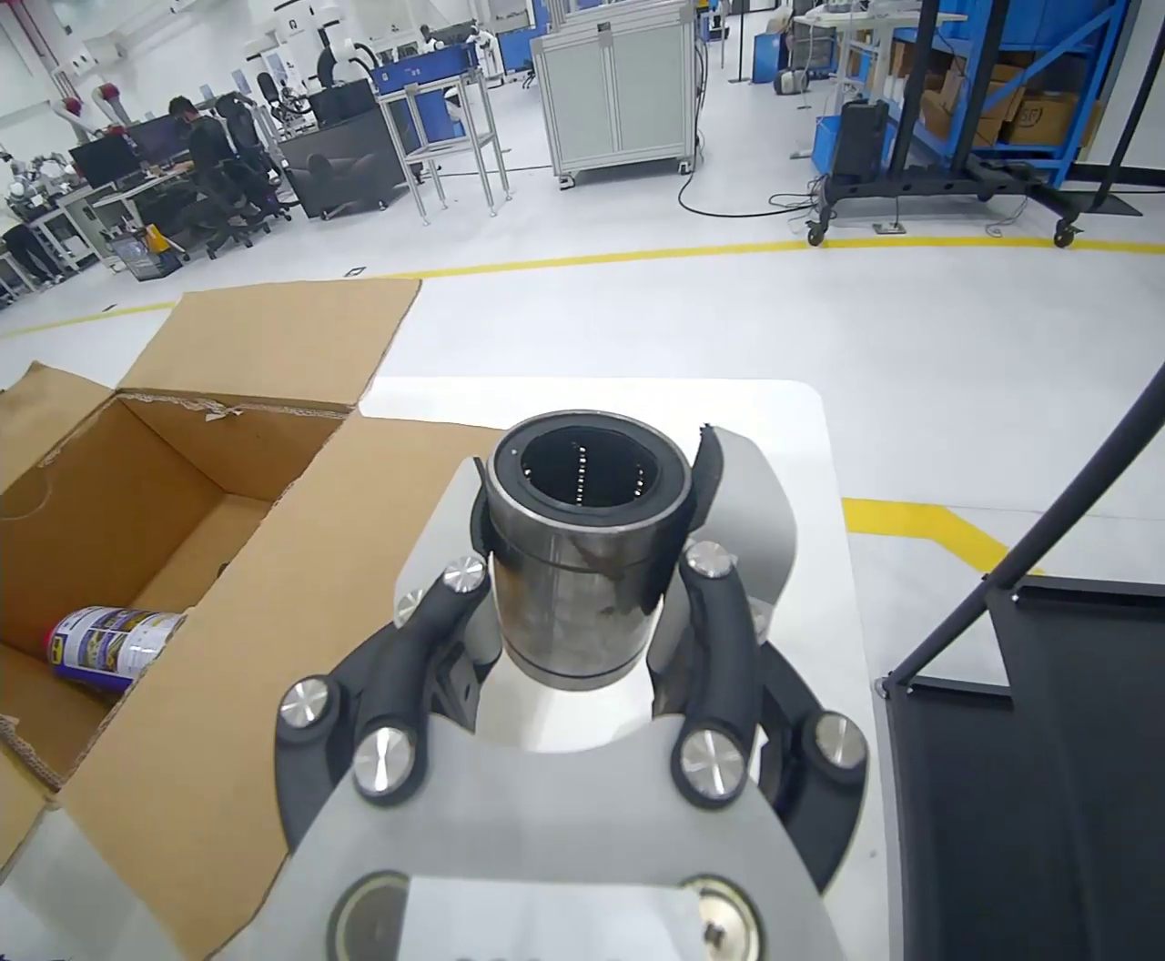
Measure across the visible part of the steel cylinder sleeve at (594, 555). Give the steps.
True size: about 7.6 cm
Edges: (582, 412), (606, 684)
Size in pixels = sqrt((606 - 582)^2 + (684 - 412)^2) = 273 px
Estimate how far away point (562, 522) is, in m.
0.091
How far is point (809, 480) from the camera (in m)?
0.367
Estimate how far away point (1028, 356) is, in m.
1.226
